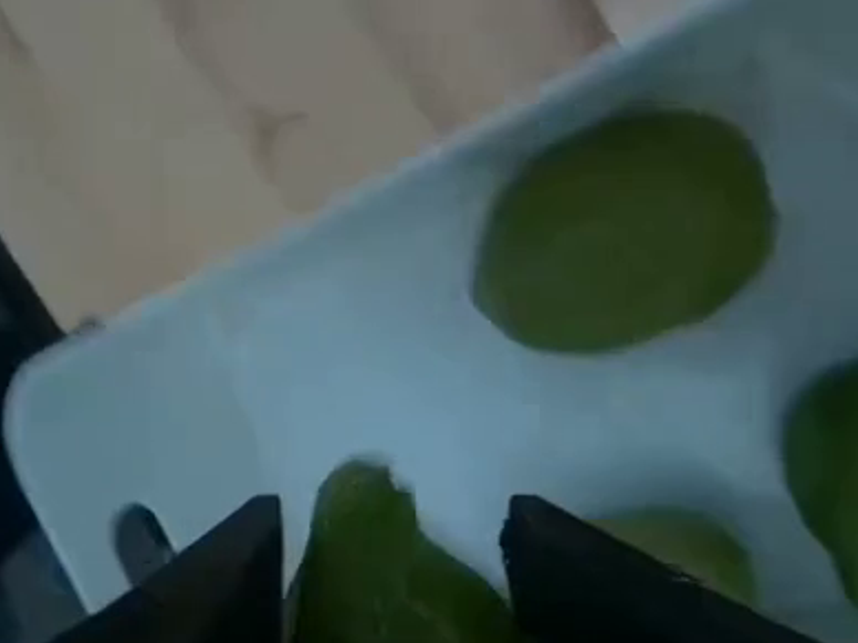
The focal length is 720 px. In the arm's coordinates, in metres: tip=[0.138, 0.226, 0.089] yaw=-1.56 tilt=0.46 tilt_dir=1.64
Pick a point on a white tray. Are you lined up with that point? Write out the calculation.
White tray: pixel (284, 330)
Spot straight below the gripper: (403, 521)
Offset right in the picture ≈ -0.074 m
Offset up in the picture ≈ -0.004 m
Picture right, in the arm's axes = (cos(yaw), sin(yaw)) = (cos(-1.56), sin(-1.56)) = (0.011, -1.000)
Picture up, in the arm's axes = (-sin(yaw), cos(yaw)) = (1.000, 0.011)
Move = offset right × picture right + offset up × picture up = -0.074 × (0.011, -1.000) + (-0.004) × (1.000, 0.011) = (-0.005, 0.074) m
Target = tip + move = (0.138, 0.226) + (-0.005, 0.074) = (0.133, 0.300) m
Length of the move = √((-0.005)² + 0.074²) = 0.074 m
Lined up (within 0.02 m)? 0.074 ≥ 0.02, so no
